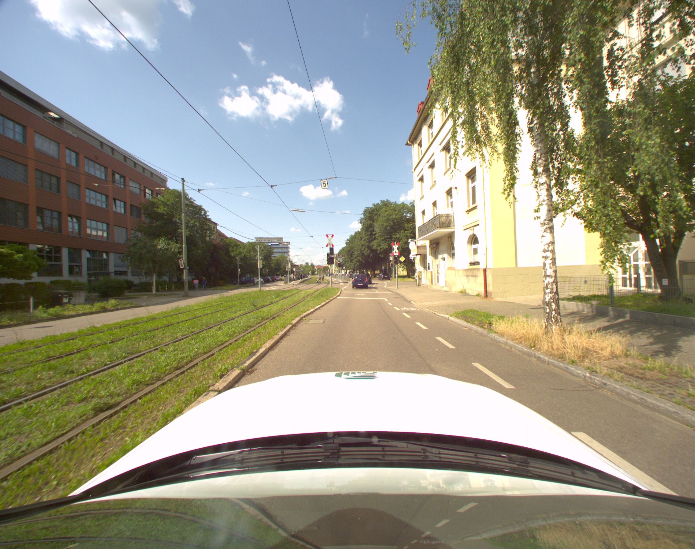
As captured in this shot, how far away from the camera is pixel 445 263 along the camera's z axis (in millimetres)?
19831

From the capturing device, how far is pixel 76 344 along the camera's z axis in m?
6.00

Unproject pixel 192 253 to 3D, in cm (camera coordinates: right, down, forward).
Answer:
(-2007, -239, 3269)

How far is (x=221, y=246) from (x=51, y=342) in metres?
41.6

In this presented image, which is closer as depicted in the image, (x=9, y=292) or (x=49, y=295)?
(x=9, y=292)

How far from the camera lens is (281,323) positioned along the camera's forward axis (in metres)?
7.28

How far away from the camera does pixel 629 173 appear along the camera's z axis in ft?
10.9

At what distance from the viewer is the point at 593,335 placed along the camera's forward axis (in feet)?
16.1

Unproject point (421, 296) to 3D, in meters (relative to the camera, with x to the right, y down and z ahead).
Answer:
(4.36, 1.43, 16.29)

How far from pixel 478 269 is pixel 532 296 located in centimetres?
298

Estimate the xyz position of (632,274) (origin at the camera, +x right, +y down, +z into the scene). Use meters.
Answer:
(13.36, 0.08, 12.39)

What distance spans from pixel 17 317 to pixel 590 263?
87.5ft

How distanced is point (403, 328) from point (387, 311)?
3.41 m

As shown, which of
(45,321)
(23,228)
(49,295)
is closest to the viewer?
(45,321)

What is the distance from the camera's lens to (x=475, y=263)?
15.5 metres

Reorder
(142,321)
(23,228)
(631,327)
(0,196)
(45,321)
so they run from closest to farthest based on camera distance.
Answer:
(631,327) < (142,321) < (45,321) < (0,196) < (23,228)

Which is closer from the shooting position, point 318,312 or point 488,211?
point 318,312

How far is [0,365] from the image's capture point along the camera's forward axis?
15.4 ft

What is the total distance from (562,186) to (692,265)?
10988mm

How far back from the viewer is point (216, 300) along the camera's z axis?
52.8 feet

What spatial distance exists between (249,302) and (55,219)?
117ft

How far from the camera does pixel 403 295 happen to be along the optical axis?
17.4m

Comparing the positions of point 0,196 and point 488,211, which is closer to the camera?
point 488,211
